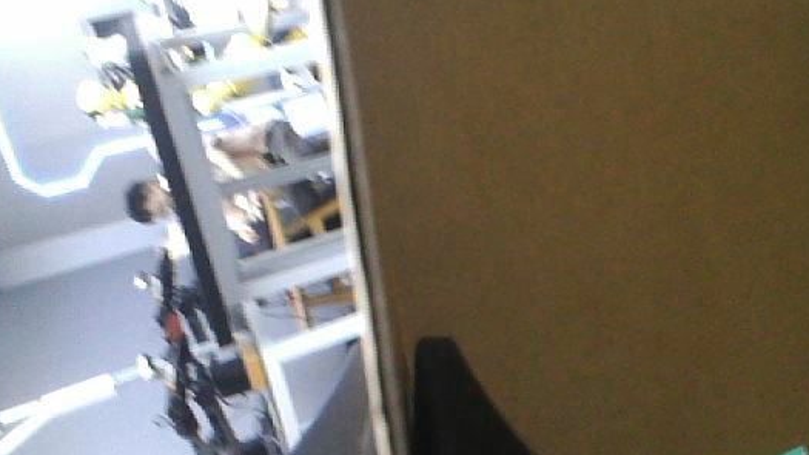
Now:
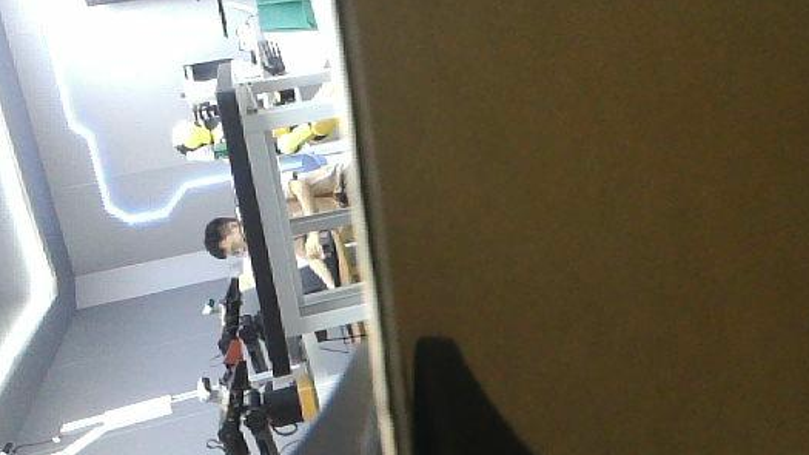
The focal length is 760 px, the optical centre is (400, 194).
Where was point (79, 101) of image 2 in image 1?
out of view
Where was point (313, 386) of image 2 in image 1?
[259, 355]
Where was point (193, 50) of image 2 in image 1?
[90, 3]
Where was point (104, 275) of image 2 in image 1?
[21, 251]
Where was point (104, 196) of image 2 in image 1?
[10, 167]
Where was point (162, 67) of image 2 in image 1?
[59, 24]
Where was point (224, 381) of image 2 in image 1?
[167, 358]
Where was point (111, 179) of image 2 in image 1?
[17, 148]
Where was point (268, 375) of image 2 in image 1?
[211, 347]
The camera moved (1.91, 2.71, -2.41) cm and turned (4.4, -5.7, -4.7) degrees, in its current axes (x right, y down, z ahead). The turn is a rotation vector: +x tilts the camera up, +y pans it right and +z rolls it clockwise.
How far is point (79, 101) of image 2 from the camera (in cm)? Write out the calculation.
Same point in image 1: out of view, so can't triangulate
Estimated depth ≈ 509.0 cm
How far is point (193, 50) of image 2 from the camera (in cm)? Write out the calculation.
Same point in image 1: (90, 3)
Lens distortion: small
With the camera's turn undone = (90, 3) rotated by (-4.4, 5.7, 4.7) degrees = (193, 49)
Disparity in y = 49 − 50 = -1 px, too small to triangulate
Estimated depth ≈ 515.1 cm
